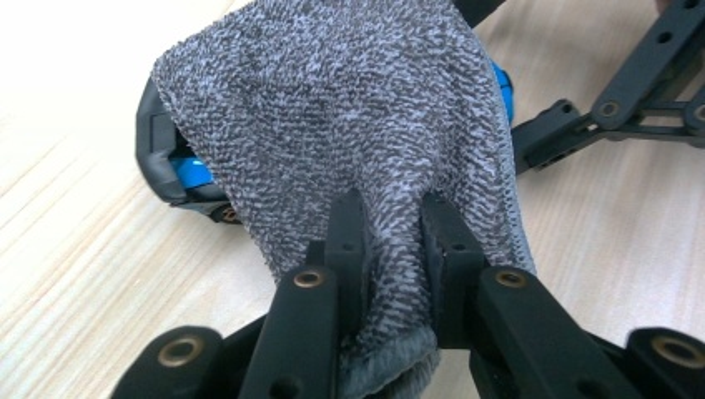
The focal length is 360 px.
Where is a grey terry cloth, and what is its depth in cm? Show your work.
Pixel: (331, 97)
Edges: (258, 243), (500, 97)
Apparent span = sqrt((500 - 258)^2 + (243 - 97)^2) = 283 px
Actual span: about 8.3 cm
Depth = focal length * actual span / apparent span = 360 * 8.3 / 283 = 10.6 cm
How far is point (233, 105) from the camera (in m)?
0.12
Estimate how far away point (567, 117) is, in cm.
12.1
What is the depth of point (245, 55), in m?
0.12
